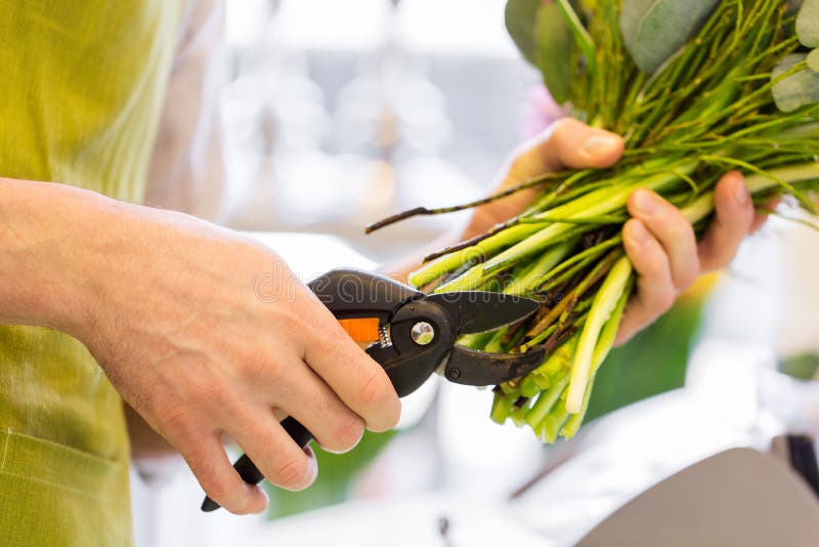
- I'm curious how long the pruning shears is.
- 192 millimetres
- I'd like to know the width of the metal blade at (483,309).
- 20 millimetres
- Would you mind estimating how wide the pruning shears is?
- 49 millimetres
